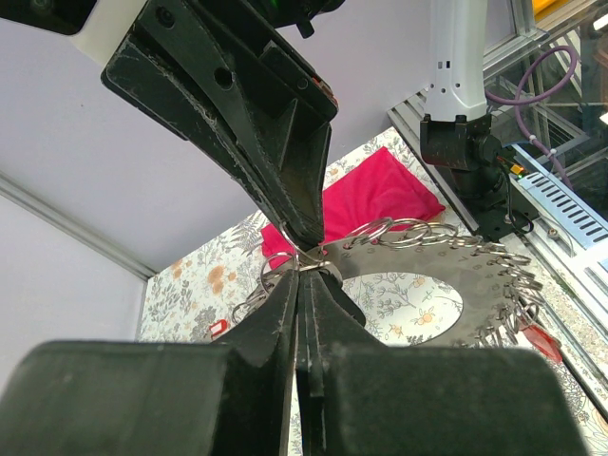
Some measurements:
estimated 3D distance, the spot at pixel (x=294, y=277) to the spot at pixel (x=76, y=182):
82.9 cm.
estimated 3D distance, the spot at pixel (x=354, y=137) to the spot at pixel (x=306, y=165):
68.4 cm.
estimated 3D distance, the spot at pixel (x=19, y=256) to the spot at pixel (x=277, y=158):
77.6 cm.
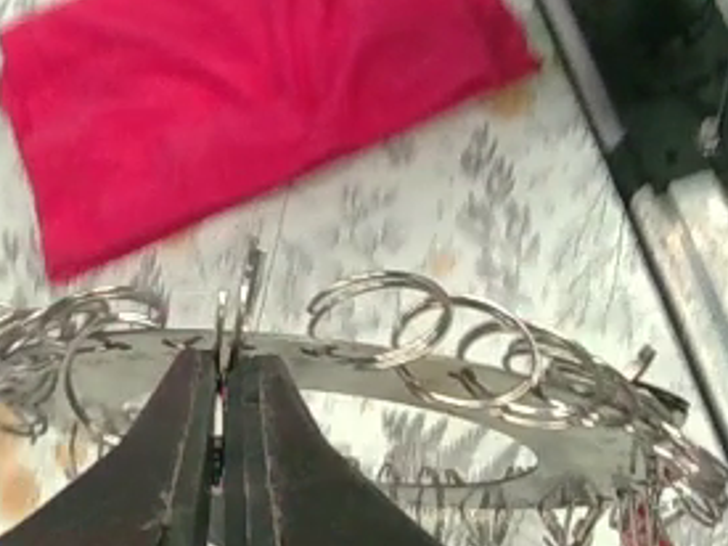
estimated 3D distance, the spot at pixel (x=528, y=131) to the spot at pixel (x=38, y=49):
32.6 cm.
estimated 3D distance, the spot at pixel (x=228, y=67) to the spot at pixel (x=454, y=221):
17.2 cm.
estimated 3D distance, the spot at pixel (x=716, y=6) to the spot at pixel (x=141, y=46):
33.4 cm.
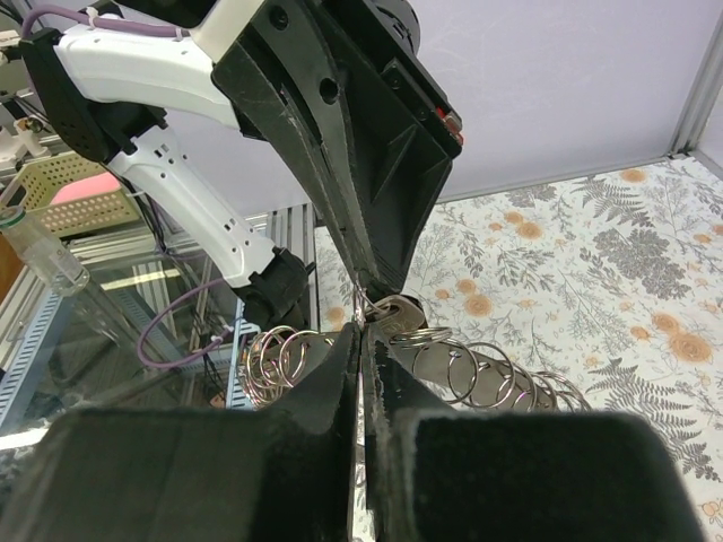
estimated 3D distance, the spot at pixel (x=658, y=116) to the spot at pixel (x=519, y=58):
31.4 cm.
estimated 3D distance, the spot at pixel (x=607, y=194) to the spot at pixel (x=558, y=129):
15.1 cm.
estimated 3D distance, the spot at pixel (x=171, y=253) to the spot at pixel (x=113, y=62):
53.6 cm.
